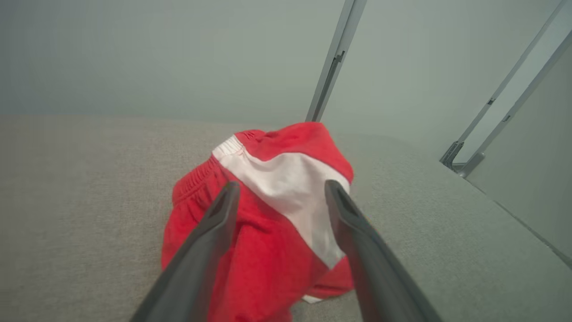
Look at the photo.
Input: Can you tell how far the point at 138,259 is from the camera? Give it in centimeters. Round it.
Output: ~15 centimeters
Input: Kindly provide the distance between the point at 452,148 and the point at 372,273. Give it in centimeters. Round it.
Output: ~146 centimeters
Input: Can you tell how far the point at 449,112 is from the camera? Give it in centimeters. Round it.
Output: ~103 centimeters
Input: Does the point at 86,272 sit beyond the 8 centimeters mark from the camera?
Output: yep
